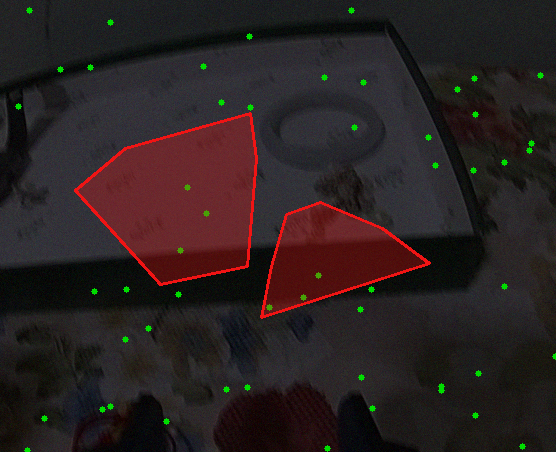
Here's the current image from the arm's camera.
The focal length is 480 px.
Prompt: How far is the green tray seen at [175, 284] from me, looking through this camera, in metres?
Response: Around 0.188 m

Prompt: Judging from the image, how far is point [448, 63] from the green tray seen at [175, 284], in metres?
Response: Around 0.312 m

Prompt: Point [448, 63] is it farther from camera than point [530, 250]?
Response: Yep

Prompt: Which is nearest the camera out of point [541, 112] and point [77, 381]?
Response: Point [77, 381]

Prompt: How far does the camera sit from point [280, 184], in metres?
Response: Around 0.247 m

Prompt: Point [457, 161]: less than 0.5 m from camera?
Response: Yep

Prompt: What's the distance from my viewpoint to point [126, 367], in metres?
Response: Around 0.182 m

